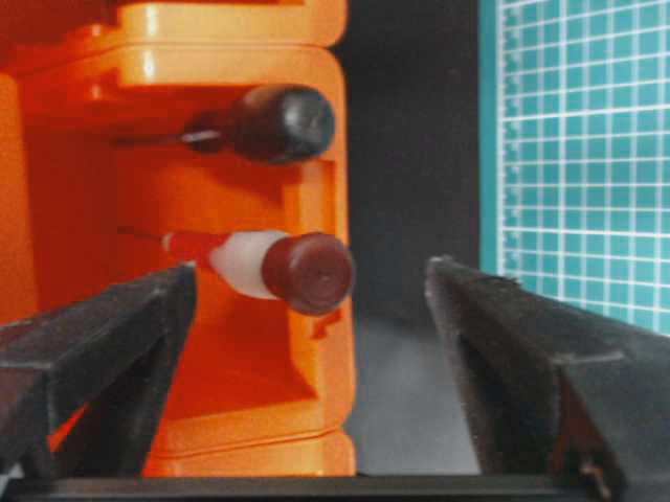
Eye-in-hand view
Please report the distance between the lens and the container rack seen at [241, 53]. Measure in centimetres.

17.0 centimetres

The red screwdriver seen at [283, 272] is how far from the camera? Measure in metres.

0.154 metres

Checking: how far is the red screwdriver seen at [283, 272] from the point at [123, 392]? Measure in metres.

0.045 metres

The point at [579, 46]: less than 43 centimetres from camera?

yes

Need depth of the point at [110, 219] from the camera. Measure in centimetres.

30.2 centimetres

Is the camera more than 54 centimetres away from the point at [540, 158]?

no

